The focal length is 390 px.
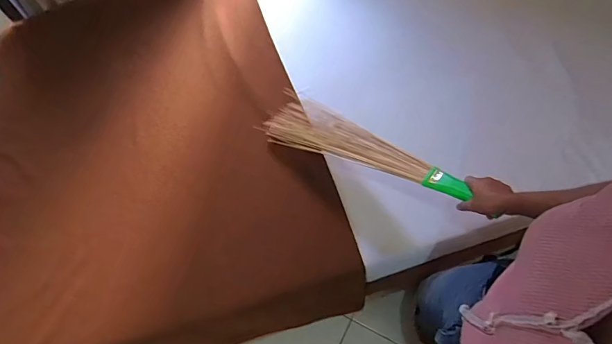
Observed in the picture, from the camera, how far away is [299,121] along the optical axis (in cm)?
105.0

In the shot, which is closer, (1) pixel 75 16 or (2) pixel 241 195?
(2) pixel 241 195

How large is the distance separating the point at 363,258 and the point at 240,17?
0.875 metres

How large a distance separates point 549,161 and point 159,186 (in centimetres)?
106.1

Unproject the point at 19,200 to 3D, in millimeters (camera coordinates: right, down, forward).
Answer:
(-784, 77, 1081)

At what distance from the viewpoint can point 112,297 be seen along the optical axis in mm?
875

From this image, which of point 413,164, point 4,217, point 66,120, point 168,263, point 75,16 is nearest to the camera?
point 413,164

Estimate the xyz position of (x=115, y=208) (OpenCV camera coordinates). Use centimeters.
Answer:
(-50.3, 9.6, 104.2)

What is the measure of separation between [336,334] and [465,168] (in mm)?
693

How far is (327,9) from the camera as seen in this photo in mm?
1296

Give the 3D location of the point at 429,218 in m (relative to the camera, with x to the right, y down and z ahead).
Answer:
(0.301, 0.112, 0.960)

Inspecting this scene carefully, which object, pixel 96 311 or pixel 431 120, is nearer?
pixel 96 311

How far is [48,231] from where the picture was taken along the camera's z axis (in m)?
1.046

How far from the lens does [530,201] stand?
0.632 meters

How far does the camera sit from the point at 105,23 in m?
1.344

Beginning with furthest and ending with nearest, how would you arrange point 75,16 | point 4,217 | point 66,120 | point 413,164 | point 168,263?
1. point 75,16
2. point 66,120
3. point 4,217
4. point 168,263
5. point 413,164

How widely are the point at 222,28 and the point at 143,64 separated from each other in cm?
27.9

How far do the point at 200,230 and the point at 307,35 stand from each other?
0.726m

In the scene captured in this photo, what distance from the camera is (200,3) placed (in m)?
1.313

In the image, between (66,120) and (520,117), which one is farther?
(66,120)

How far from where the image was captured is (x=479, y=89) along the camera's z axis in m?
1.206

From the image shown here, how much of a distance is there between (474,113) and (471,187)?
0.523m

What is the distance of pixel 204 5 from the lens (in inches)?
51.32
